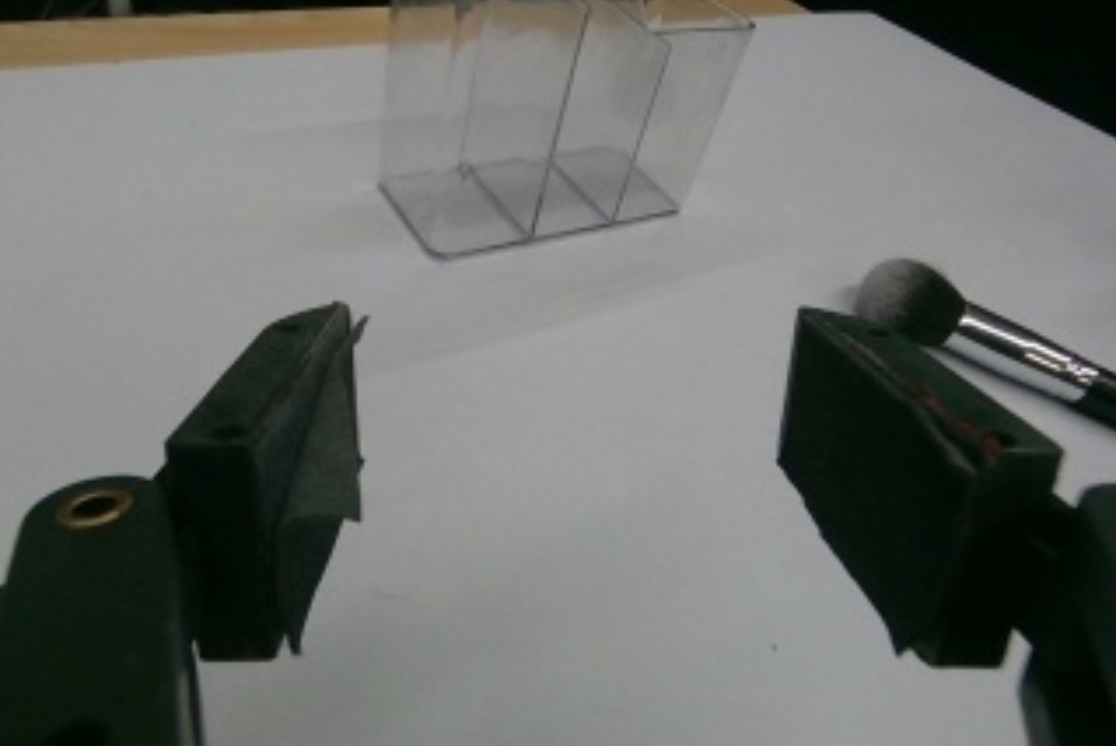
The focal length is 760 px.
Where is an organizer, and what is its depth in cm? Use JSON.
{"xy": [564, 54], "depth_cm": 24.9}
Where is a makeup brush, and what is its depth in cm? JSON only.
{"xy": [911, 299], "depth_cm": 29.4}
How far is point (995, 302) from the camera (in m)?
0.339
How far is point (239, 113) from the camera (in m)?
0.345
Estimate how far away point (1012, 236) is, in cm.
38.9
